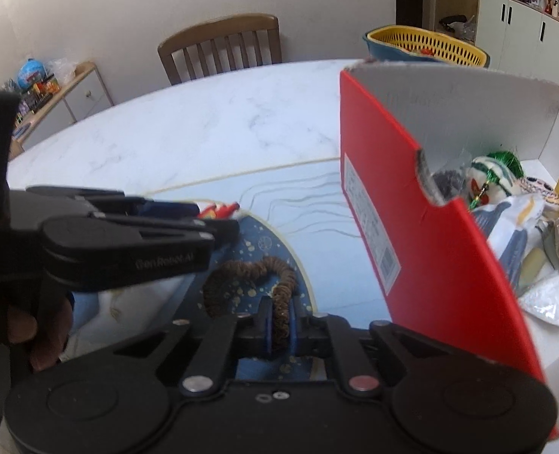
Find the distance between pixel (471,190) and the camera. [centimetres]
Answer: 17.0
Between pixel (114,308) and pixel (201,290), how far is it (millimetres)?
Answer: 81
